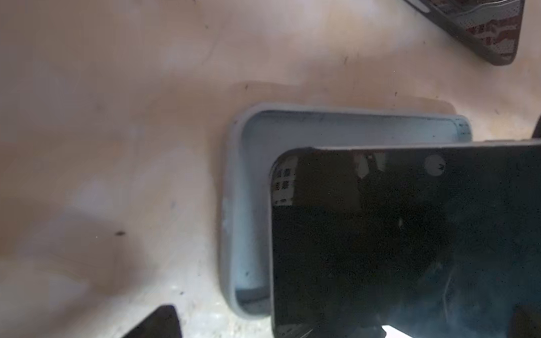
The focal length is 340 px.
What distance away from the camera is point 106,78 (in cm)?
10.7

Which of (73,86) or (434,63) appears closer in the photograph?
(73,86)

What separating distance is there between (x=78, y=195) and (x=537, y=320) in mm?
126

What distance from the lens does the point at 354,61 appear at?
0.480 ft

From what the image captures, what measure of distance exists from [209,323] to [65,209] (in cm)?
6.0

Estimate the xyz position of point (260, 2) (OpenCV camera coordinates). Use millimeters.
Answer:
(-3, -57, 123)

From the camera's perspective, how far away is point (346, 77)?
0.14 metres

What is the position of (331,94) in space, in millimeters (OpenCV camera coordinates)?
(27, -31, 143)

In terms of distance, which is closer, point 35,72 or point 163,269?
point 35,72

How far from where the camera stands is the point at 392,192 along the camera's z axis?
11.2 centimetres

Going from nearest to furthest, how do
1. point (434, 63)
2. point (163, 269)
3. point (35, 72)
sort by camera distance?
point (35, 72), point (163, 269), point (434, 63)

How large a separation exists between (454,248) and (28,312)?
128 millimetres

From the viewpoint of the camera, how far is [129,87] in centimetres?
11.0

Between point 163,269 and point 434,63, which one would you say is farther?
point 434,63

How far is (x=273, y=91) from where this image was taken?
13.1 cm

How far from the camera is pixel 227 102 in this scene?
4.88 inches

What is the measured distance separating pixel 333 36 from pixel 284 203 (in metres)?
0.07

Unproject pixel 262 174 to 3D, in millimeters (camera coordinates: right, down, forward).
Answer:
(-2, 2, 134)

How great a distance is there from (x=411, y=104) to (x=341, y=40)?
0.184ft

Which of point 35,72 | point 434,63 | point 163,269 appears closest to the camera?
point 35,72

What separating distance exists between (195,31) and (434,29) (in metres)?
0.13

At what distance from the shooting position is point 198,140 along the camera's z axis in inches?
4.79

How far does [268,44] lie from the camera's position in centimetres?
12.7
